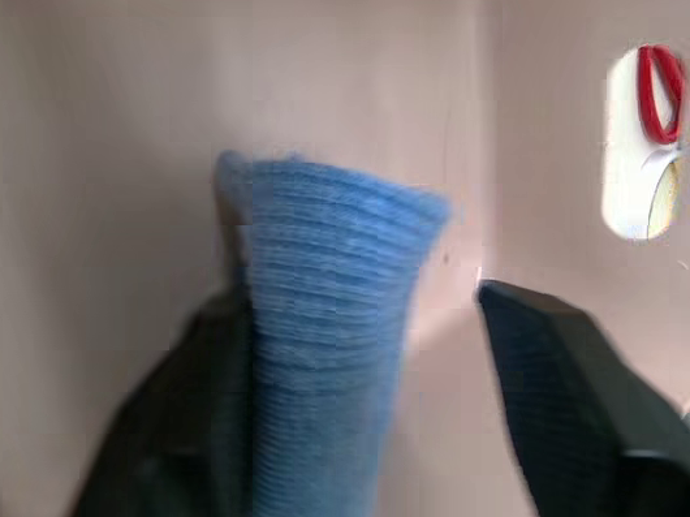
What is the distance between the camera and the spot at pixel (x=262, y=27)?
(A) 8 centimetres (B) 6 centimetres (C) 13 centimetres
C
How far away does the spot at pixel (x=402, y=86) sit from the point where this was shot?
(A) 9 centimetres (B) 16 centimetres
B
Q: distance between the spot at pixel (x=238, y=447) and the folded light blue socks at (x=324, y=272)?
3 centimetres
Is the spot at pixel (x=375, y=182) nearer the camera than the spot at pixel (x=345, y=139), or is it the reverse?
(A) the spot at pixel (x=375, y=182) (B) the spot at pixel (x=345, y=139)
A
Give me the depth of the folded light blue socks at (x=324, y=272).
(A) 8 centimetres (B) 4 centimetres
A
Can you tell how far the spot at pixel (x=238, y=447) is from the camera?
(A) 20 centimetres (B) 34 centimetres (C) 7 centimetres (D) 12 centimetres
C
